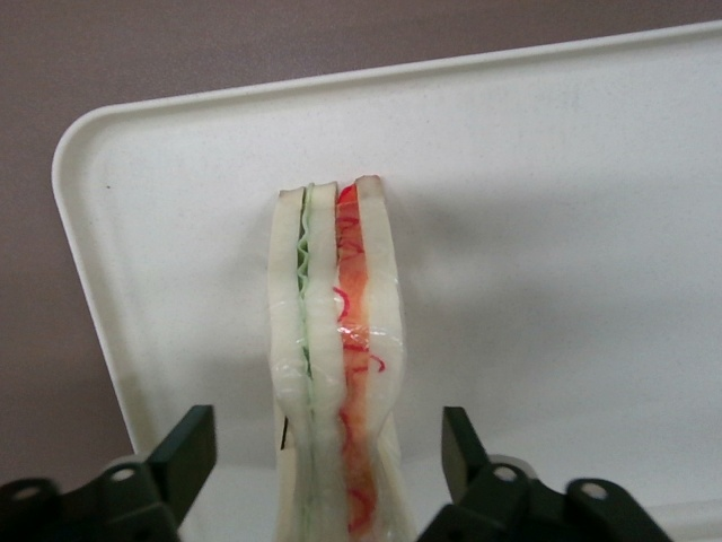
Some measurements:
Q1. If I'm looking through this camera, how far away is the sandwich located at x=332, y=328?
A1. roughly 15.5cm

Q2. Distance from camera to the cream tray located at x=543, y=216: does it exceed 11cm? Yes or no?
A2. yes

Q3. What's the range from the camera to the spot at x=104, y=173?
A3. roughly 19.8cm

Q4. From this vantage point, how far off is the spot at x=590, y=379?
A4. roughly 23.0cm

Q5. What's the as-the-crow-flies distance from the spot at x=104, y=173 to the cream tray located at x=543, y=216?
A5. roughly 20.4cm

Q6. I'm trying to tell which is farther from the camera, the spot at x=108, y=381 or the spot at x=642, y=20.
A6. the spot at x=108, y=381

